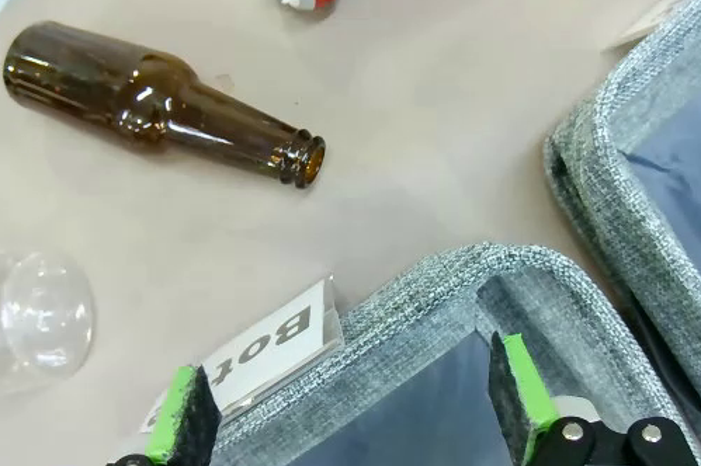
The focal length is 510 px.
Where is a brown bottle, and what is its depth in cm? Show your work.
Location: (158, 107)
Edge pixels: (152, 145), (180, 59)
Apparent size = sqrt((180 - 152)**2 + (145 - 59)**2) = 90 px
Real size ~ 4.4 cm
Distance = focal length * real size / apparent size = 510 * 4.4 / 90 = 24.9 cm
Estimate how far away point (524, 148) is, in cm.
24.1
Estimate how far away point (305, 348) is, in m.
0.18
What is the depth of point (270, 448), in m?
0.24
